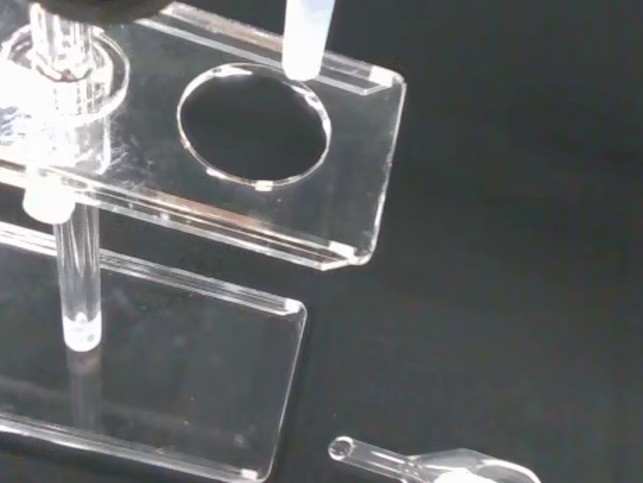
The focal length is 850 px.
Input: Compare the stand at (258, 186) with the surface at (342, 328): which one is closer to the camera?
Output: the stand at (258, 186)
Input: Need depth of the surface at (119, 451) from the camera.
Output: 15.2 inches
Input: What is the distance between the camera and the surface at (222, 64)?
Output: 10.5 inches
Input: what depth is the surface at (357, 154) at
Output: 10.2 inches
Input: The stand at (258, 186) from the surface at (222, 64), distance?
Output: 1.8 inches
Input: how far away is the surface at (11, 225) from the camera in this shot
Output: 17.0 inches
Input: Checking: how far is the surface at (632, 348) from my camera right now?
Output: 18.6 inches
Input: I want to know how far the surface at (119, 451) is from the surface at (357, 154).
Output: 8.0 inches
